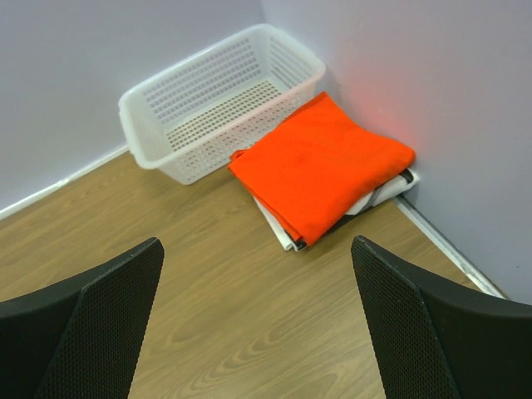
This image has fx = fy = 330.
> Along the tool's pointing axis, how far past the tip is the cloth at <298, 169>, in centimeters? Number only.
26.8
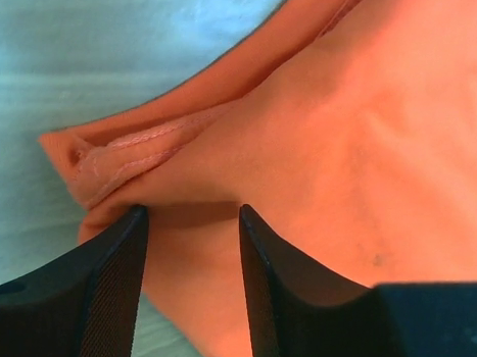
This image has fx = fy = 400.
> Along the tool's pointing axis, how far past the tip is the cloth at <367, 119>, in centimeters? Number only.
3.4
